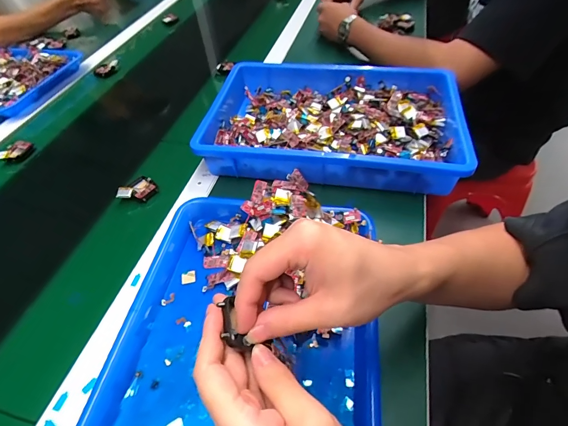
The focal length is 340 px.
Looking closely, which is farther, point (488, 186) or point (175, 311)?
point (488, 186)

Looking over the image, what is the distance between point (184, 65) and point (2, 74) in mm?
636

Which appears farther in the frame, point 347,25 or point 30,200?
point 30,200

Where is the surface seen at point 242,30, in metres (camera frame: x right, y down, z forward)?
(-0.172, -0.763, 1.423)

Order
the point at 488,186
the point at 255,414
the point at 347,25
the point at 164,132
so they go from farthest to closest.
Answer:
1. the point at 164,132
2. the point at 488,186
3. the point at 347,25
4. the point at 255,414

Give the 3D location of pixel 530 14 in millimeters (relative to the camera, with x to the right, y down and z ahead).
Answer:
(372, -301, 515)

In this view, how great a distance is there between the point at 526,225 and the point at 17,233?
44.24 inches

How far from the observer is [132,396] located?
0.32 metres

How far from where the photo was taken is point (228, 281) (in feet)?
1.26

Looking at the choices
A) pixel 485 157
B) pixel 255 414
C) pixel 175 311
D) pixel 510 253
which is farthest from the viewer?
pixel 485 157

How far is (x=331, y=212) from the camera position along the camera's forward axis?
417 millimetres

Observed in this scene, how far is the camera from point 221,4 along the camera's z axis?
1.28 metres

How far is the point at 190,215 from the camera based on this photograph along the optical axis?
0.44 meters

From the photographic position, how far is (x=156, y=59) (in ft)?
3.94

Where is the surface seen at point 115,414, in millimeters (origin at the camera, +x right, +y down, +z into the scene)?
(-152, 182, 308)

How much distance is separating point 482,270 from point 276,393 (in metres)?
0.21

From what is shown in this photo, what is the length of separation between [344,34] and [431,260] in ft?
1.94

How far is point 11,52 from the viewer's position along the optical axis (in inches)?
31.81

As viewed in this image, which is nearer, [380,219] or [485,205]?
[380,219]

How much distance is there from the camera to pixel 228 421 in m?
0.18

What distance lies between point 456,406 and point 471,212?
1003 mm

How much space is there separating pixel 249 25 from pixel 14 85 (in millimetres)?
985

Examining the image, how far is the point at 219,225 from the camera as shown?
1.420 ft
